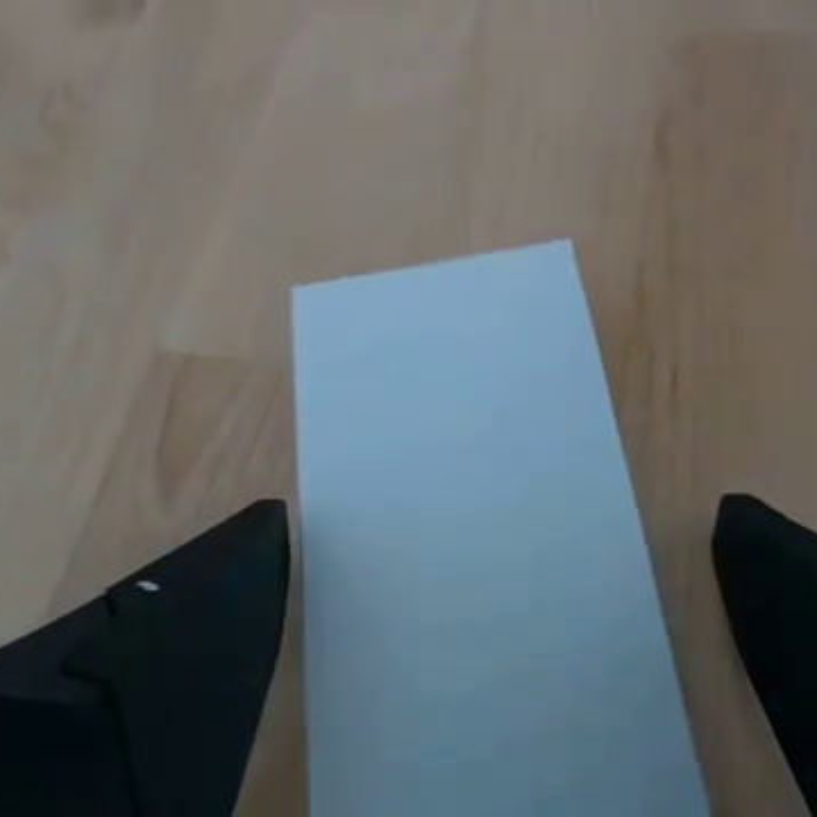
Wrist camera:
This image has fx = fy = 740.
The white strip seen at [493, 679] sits 0.8in from the gripper's fingertips.
